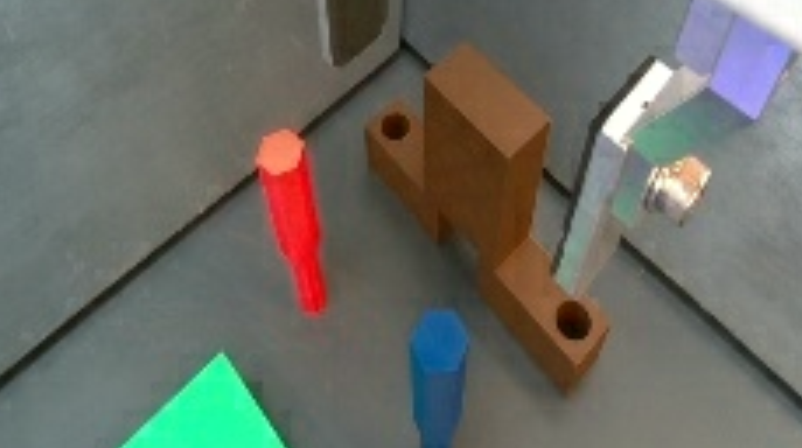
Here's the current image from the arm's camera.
check: width of the red peg at 292,215 < 2 in?
Answer:
Yes
I need the length of the red peg at 292,215. I need it in inches.
Answer:
3.8 in
If you stretched a string from the red peg at 292,215 straight to the blue peg at 439,390, how long would it be (inches)?
Answer:
4.0 in
